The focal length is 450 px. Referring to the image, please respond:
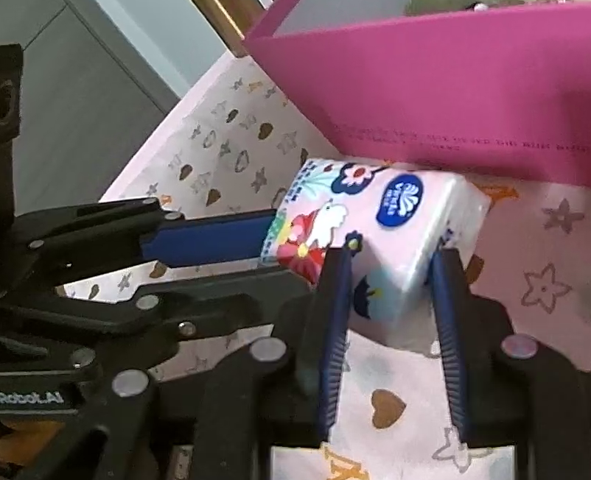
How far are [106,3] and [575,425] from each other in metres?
1.553

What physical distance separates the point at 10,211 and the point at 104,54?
1.363 m

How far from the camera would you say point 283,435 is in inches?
2.97

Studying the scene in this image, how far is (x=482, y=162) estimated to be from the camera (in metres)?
0.210

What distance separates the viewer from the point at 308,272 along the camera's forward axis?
14.6cm

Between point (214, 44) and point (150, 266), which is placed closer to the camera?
point (150, 266)

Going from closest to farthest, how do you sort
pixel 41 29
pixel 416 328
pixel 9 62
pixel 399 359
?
pixel 416 328 < pixel 9 62 < pixel 399 359 < pixel 41 29

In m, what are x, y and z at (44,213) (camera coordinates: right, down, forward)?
(-0.120, -0.007, 0.193)

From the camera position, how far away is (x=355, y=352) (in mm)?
214

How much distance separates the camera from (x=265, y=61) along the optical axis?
241 mm

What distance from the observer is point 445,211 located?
0.387 feet

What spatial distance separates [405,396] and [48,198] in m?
1.464

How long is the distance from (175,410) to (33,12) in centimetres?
151.1

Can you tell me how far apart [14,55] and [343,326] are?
0.170 metres

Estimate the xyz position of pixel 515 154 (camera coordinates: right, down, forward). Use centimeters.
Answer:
(10.0, -3.7, 18.7)

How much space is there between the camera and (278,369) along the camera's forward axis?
0.264 ft

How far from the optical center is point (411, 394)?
0.603ft

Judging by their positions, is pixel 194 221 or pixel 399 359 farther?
pixel 399 359

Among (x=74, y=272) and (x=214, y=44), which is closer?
(x=74, y=272)

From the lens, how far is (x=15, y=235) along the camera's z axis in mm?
174

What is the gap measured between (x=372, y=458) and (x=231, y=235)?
11.0cm

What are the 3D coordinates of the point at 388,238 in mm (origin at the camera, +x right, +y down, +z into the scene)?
(26, 0, 125)

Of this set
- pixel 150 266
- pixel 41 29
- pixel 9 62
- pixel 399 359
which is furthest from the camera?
pixel 41 29
